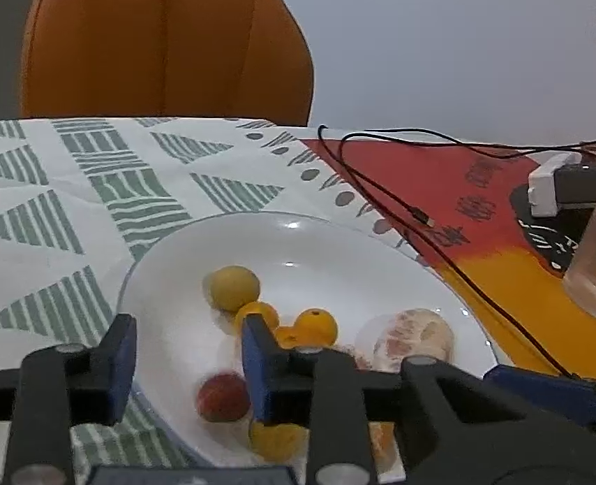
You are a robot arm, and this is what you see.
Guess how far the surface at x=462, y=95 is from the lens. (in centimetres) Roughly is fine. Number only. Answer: 96
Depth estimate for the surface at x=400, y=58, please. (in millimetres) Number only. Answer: 1066
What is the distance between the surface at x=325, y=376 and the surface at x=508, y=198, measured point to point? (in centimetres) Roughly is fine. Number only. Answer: 60
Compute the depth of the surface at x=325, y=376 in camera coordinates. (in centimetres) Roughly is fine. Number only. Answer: 10
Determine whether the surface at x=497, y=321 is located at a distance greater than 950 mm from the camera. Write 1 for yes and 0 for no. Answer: 0
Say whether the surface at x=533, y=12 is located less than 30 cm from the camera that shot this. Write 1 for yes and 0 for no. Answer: 0
